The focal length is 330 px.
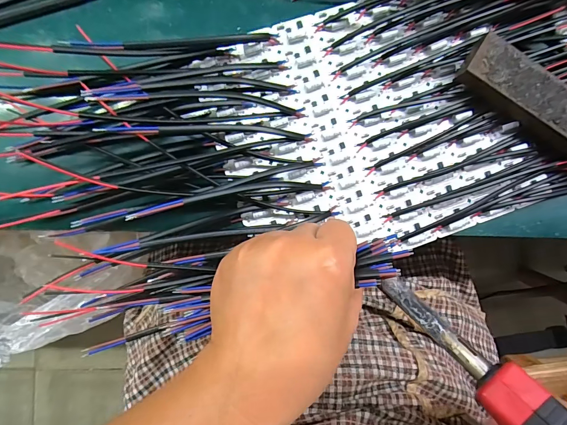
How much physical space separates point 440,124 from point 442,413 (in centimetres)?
23.1

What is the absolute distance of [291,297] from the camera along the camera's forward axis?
0.521 ft

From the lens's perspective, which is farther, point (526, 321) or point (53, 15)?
point (526, 321)

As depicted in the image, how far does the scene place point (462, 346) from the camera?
7.08 inches

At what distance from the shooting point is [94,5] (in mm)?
265

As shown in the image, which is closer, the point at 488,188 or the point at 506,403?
the point at 506,403

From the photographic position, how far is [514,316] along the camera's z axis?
862 mm

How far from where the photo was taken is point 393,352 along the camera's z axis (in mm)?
265

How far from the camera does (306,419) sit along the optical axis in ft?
0.749

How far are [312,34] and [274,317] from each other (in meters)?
0.218

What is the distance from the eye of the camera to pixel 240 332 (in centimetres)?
16.4

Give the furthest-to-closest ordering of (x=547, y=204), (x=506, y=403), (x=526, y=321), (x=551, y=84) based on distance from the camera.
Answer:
(x=526, y=321) → (x=547, y=204) → (x=551, y=84) → (x=506, y=403)

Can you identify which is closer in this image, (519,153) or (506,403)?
(506,403)

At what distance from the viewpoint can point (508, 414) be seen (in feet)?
0.495

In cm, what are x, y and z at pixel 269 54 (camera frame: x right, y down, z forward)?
(-0.9, -12.1, 26.2)

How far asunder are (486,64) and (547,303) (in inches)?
32.42

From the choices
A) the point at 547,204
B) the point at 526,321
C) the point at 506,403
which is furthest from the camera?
the point at 526,321

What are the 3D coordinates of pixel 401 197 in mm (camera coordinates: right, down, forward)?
(94, -12, 254)

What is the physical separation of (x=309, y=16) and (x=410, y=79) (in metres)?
0.093

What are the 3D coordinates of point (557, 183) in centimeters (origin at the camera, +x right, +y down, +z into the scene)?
(22.3, -2.3, 25.3)

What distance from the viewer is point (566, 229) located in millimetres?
253

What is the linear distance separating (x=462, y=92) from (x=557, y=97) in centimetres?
6.5

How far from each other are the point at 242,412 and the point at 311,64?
0.241 metres
